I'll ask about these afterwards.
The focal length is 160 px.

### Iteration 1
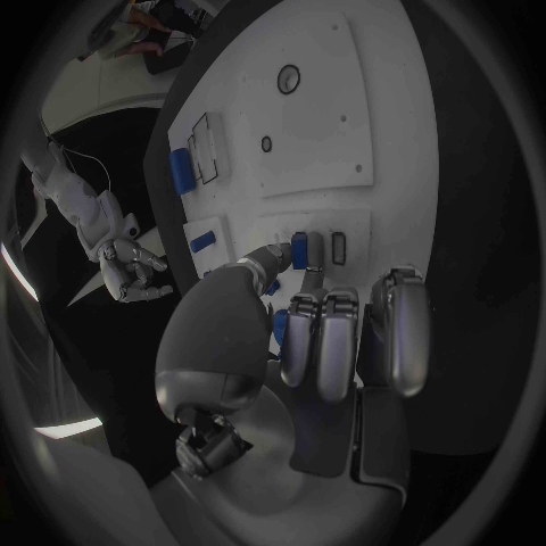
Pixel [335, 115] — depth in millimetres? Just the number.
82

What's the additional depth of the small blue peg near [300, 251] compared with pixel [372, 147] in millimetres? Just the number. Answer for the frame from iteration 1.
48

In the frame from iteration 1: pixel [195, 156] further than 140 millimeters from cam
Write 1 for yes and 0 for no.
1


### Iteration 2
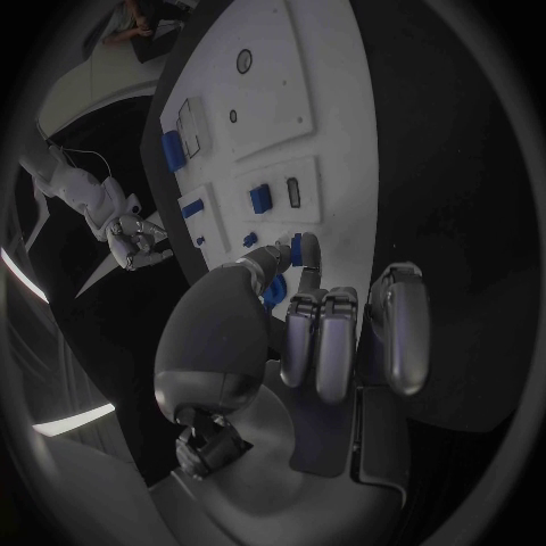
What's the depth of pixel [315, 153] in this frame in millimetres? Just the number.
117

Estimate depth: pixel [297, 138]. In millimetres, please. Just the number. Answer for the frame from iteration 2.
119

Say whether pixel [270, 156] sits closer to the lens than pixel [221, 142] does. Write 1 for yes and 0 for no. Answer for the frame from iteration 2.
1

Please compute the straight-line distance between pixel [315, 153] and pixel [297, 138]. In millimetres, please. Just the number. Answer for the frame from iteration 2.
21

